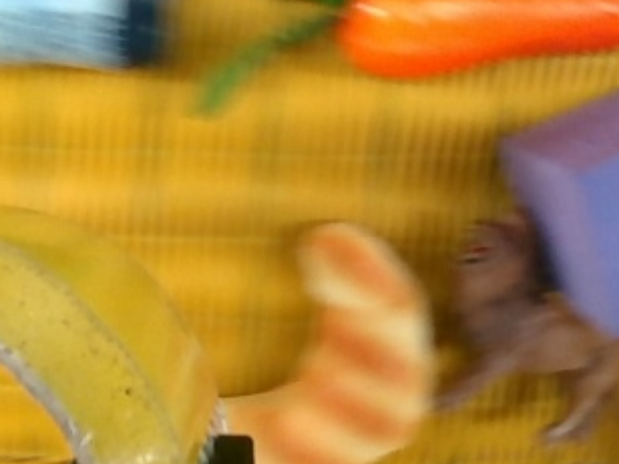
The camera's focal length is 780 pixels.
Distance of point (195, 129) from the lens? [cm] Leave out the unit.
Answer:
29.2
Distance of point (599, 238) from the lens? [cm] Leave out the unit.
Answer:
26.3
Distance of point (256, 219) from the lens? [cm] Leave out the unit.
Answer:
30.6
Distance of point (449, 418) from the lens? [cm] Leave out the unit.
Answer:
34.4
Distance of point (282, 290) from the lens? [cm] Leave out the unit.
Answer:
31.6
